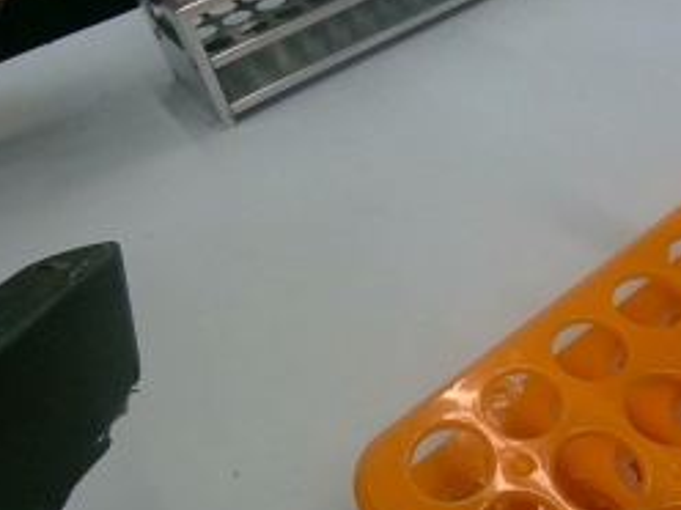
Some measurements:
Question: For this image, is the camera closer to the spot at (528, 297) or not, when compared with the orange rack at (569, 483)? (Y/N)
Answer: N

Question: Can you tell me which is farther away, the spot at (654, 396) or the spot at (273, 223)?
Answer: the spot at (273, 223)

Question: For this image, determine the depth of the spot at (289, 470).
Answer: 19.4 centimetres

